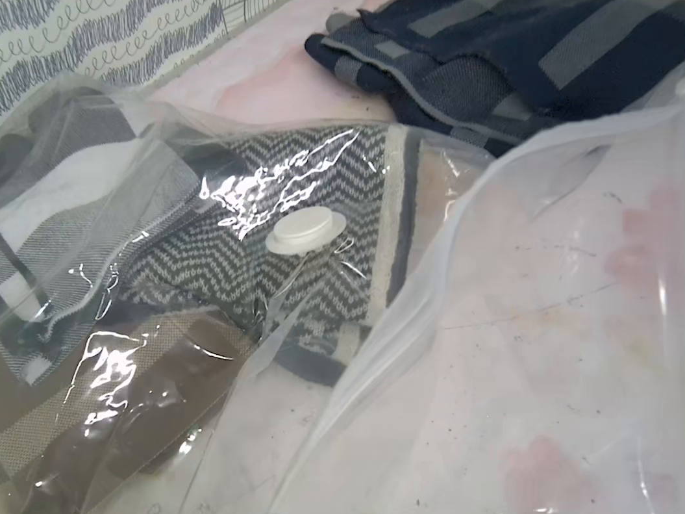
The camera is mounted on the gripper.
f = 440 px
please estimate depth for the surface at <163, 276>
322 mm
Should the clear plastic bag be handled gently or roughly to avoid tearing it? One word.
Gently
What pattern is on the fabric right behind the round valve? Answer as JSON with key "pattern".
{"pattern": "zigzag"}
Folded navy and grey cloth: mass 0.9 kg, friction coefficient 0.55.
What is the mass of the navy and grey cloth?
0.9 kg
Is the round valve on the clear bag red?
No, it's white.
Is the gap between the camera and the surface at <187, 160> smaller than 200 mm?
nope
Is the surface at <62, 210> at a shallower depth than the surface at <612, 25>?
yep
